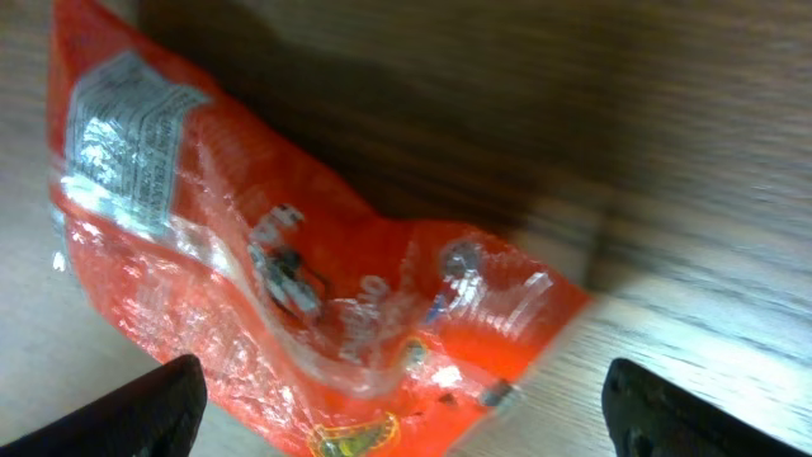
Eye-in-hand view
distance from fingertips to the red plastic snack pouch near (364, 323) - 1.6 centimetres.
